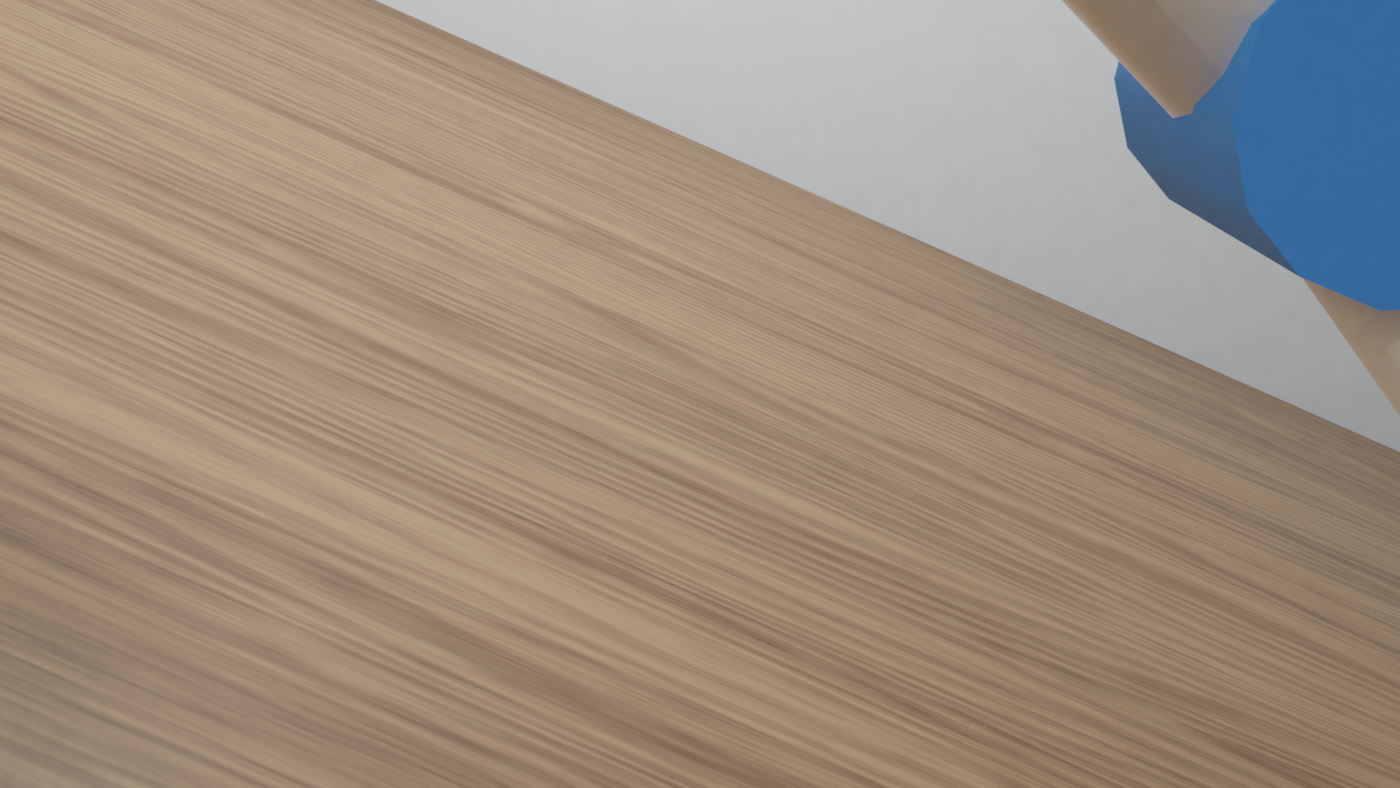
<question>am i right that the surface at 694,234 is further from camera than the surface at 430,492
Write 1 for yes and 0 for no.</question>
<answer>1</answer>
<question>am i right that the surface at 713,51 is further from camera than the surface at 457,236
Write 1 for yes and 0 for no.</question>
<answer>1</answer>
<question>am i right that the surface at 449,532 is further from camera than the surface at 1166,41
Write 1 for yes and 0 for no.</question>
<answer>1</answer>
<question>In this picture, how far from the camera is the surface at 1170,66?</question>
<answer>Approximately 209mm</answer>
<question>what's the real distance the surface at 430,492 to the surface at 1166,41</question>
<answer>Approximately 510mm</answer>
